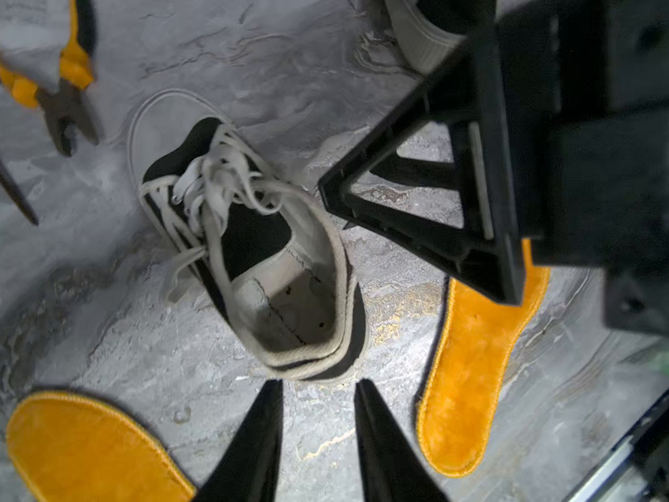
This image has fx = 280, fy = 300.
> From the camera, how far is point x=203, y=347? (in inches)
Around 8.8 in.
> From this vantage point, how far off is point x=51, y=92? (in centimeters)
Somewhere near 21.5 cm.
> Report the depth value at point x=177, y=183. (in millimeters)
About 185 mm from the camera.
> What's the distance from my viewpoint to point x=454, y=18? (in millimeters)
The depth is 207 mm.
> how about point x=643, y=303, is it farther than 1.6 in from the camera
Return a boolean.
True
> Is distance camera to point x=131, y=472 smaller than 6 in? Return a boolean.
False
